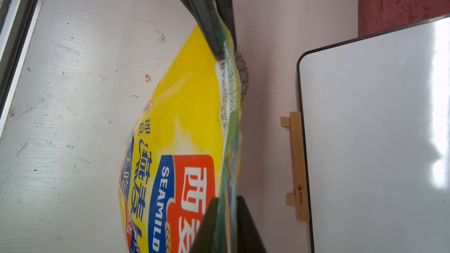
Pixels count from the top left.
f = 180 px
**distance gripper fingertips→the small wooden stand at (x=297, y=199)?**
My estimate: 30.2 cm.

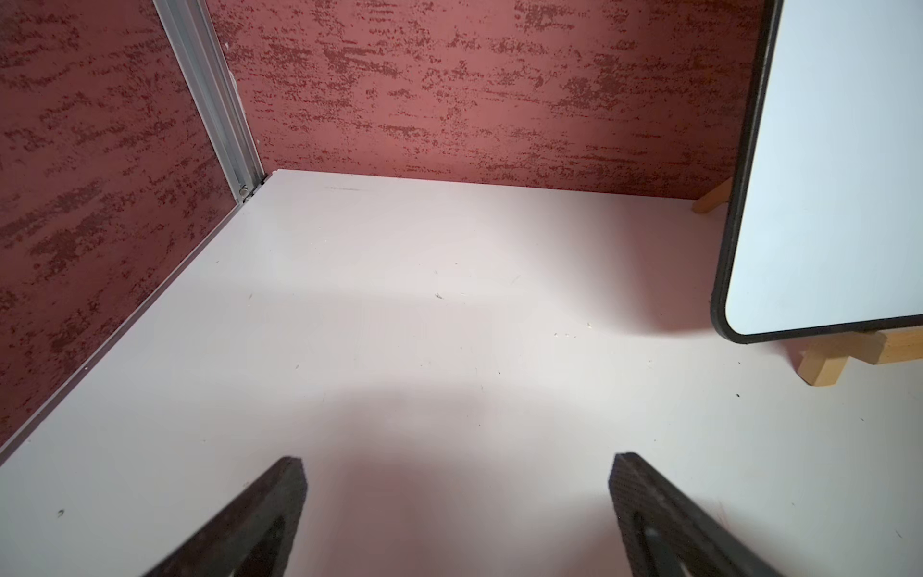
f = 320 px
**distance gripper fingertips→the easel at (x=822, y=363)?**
My estimate: 29.0 cm.

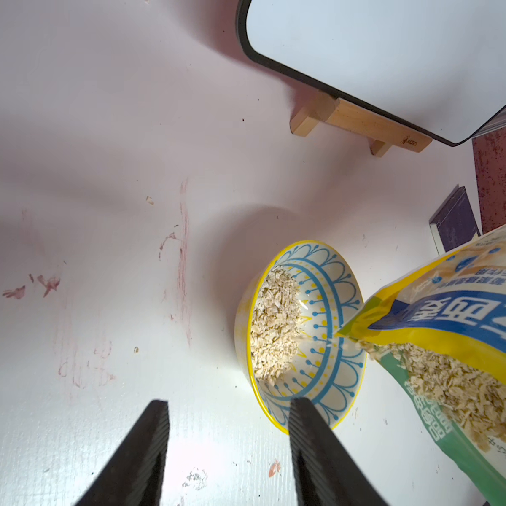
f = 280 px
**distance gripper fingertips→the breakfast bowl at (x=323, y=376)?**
My estimate: 14.8 cm.

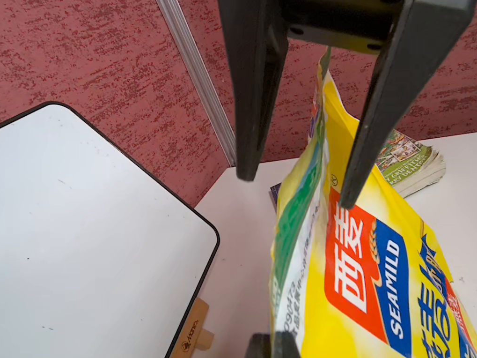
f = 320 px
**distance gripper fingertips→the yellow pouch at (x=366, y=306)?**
My estimate: 7.6 cm.

